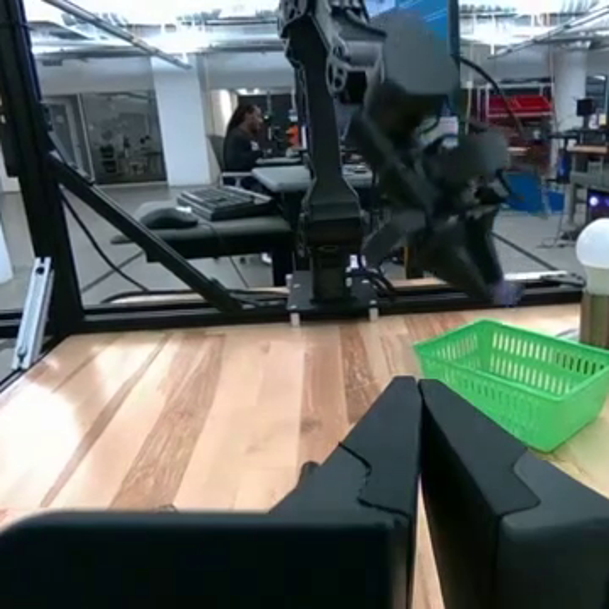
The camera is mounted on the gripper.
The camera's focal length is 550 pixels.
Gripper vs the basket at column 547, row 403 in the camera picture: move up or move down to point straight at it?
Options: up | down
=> down
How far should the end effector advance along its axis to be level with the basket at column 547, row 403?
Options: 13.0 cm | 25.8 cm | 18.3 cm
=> 25.8 cm
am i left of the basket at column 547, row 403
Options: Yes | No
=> Yes
